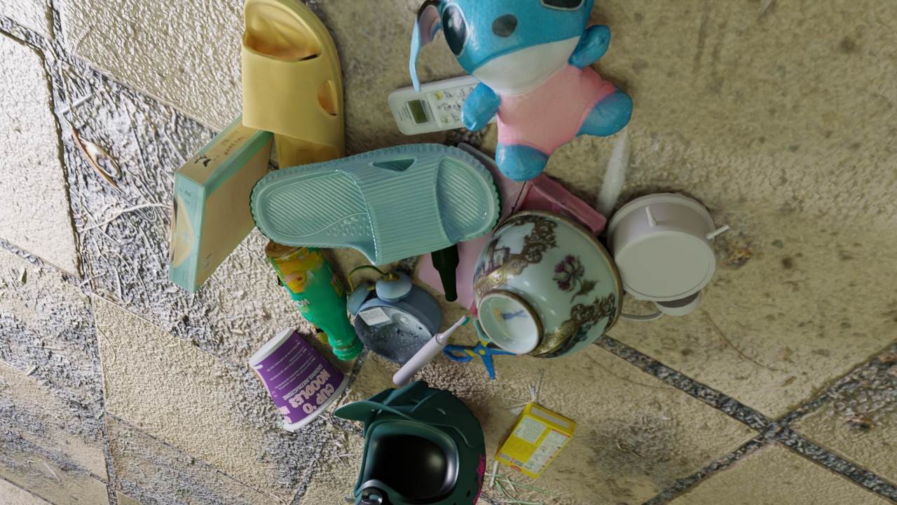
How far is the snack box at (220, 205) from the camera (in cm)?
76.6
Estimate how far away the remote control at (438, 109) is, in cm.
64.0
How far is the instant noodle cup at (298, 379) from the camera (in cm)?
101.0
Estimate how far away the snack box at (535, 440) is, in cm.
97.7
